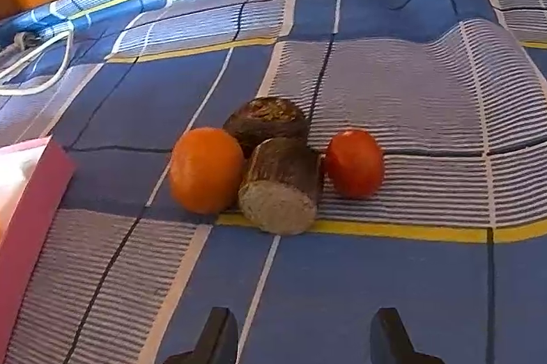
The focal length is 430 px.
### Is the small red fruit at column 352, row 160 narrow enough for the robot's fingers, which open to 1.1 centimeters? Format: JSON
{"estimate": false}

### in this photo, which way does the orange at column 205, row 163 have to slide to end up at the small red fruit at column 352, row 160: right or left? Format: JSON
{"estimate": "right"}

